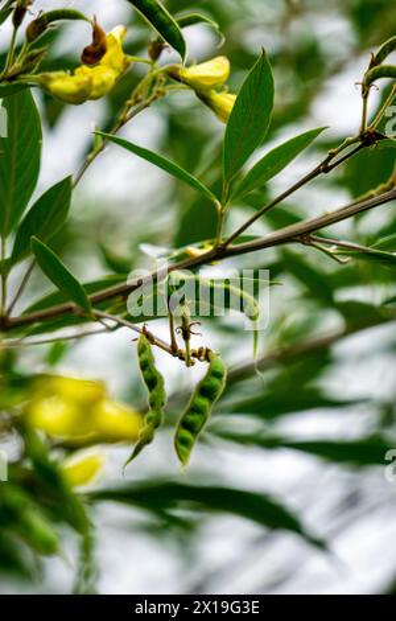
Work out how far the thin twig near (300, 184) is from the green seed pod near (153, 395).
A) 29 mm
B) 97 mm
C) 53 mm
B)
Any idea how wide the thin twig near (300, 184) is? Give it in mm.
3 mm
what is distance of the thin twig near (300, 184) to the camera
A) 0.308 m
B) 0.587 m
B)
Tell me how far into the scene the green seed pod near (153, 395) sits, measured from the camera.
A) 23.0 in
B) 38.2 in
A)
